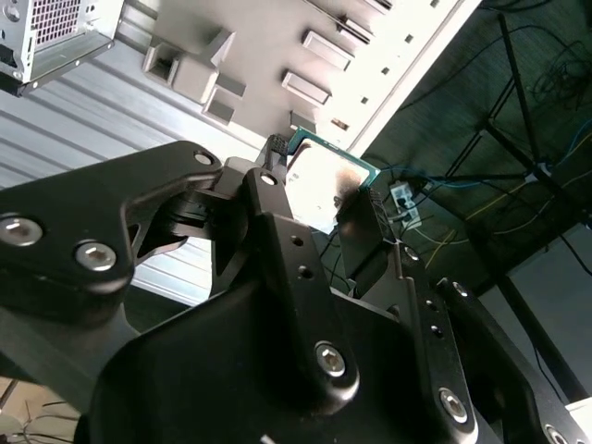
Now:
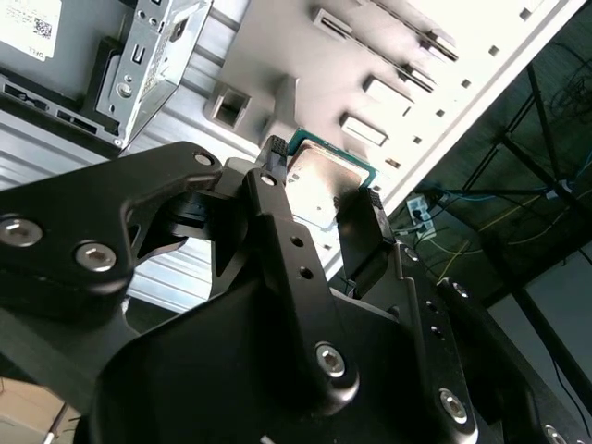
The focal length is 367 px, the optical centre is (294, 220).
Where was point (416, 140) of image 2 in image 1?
[364, 100]
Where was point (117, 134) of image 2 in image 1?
[14, 66]
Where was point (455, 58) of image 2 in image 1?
[389, 6]
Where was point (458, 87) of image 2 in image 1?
[401, 42]
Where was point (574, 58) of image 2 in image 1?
[557, 43]
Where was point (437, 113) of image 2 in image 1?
[383, 71]
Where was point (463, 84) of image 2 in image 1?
[407, 39]
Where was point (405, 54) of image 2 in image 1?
[342, 4]
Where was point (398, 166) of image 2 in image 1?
[346, 127]
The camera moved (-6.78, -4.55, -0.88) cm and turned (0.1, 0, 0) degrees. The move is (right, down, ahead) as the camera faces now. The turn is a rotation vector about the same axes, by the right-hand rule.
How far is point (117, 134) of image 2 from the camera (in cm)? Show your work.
Match in image 1: (14, 66)
Lens distortion: small
Without the rotation = (14, 66) rotated by (-0.1, 0, 0) degrees = (14, 67)
Shift in x = 14 − 117 = -103 px
Pixels from centre = 14 − 294 = -280 px
Depth = (focal length × move right − pixels from centre × move ahead) ÷ shift = (367 × (-6.78) − (-280) × (-0.88)) ÷ (-103) = (-2488.26 − 246.4) ÷ (-103) = -2734.66 ÷ (-103) = 26.6 cm
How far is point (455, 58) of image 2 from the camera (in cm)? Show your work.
Match in image 1: (389, 6)
Lens distortion: small
Without the rotation = (389, 6) rotated by (-0.1, 0, 0) degrees = (389, 7)
Shift in x = 389 − 455 = -66 px
Pixels from centre = 389 − 294 = 95 px
Depth = (focal length × move right − pixels from centre × move ahead) ÷ shift = (367 × (-6.78) − 95 × (-0.88)) ÷ (-66) = (-2488.26 − (-83.6)) ÷ (-66) = -2404.66 ÷ (-66) = 36.4 cm
